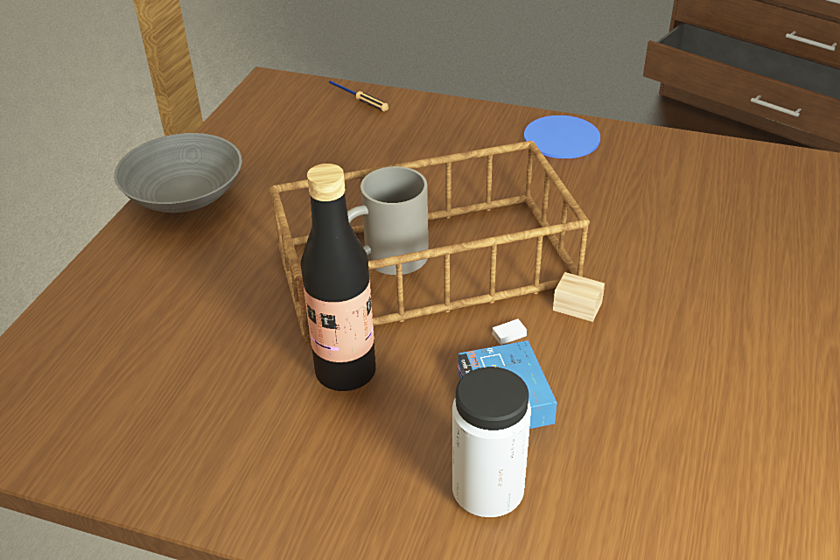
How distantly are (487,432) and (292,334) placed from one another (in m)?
0.31

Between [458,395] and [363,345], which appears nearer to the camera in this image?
[458,395]

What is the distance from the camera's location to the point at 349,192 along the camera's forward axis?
3.784 feet

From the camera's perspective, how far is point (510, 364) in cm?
88.6

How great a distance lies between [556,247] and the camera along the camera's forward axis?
1.05m

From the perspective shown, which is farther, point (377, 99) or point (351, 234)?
point (377, 99)

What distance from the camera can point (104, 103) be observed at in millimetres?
3168

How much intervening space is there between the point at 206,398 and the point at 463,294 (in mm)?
290

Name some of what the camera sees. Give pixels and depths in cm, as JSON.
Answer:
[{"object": "bottle", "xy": [337, 287], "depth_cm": 81.9}, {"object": "coaster", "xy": [563, 136], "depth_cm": 123.2}]

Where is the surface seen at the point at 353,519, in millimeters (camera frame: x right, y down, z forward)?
(-56, 202, 795)

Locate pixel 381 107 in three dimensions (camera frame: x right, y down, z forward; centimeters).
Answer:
(-5.2, -23.6, 128.9)

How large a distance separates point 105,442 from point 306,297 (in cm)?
23.0

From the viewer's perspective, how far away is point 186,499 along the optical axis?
81.4 centimetres

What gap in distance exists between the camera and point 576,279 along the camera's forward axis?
3.216 ft

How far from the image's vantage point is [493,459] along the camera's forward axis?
737 millimetres

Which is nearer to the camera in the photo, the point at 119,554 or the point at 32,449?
the point at 32,449

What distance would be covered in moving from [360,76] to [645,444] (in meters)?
2.60

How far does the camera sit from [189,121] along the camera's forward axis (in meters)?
2.55
